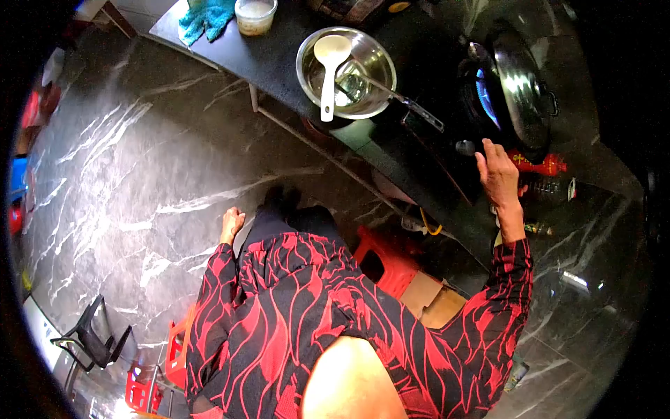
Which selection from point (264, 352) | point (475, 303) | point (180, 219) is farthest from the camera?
point (180, 219)

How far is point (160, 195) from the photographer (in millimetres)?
975

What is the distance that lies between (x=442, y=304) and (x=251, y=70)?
1256 mm

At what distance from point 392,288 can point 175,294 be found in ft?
4.735

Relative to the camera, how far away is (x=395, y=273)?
3.464ft

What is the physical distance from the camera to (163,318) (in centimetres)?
117.5

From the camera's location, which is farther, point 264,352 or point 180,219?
point 180,219

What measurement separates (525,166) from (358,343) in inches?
37.28

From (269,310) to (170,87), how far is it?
1392 millimetres

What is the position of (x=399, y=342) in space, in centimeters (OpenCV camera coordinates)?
(7.8, 15.8, 21.2)

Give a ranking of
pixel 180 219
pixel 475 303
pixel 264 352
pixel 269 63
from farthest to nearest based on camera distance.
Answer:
1. pixel 180 219
2. pixel 269 63
3. pixel 475 303
4. pixel 264 352

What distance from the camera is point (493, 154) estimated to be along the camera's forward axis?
0.288m

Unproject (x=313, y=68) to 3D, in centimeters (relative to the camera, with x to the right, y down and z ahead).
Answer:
(-4.4, -30.6, 39.0)

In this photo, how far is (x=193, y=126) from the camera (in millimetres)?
965

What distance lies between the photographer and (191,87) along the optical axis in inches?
35.09

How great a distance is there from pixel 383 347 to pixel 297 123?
1071 mm

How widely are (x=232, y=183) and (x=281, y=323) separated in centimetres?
108.9

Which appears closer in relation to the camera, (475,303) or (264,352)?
(264,352)

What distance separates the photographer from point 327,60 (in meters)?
0.359

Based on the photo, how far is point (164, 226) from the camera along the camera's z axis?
39.28 inches

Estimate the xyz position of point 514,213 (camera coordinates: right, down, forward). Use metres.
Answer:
(0.327, 0.007, 0.288)

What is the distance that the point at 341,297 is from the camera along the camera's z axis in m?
0.254

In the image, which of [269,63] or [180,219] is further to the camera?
[180,219]
